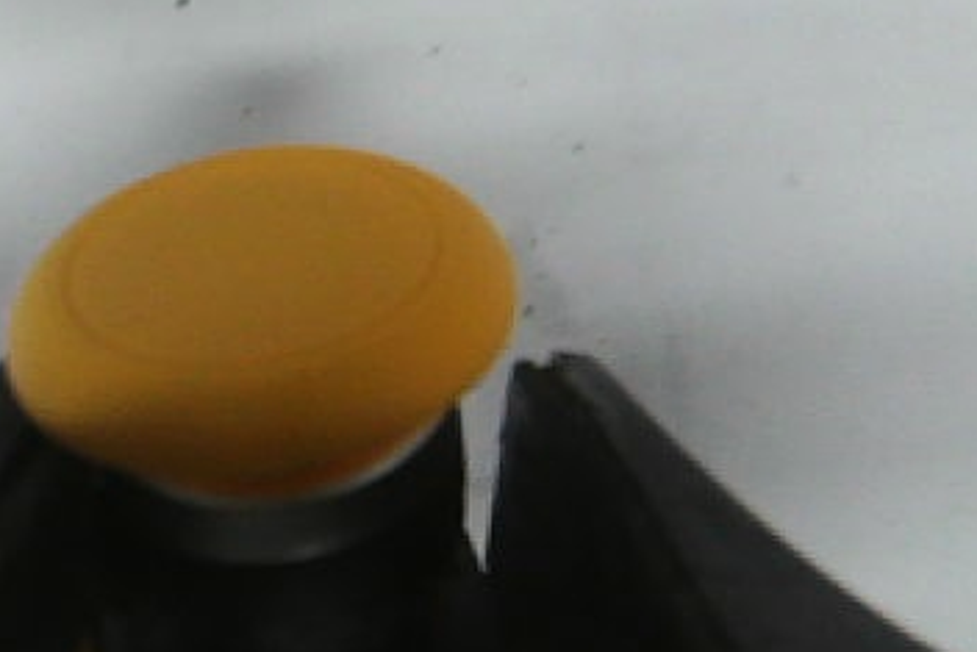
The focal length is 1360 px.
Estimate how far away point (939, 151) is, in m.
0.18
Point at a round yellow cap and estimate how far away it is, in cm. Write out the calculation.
Location: (262, 317)
Edges: (12, 323), (512, 323)
Size in the image = 512 − 12 = 500 px
Real size ≈ 3.8 cm
Depth = focal length × real size ÷ size in the image = 1360 × 3.8 ÷ 500 = 10.3 cm
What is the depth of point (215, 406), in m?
0.10
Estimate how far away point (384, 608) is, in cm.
10.3
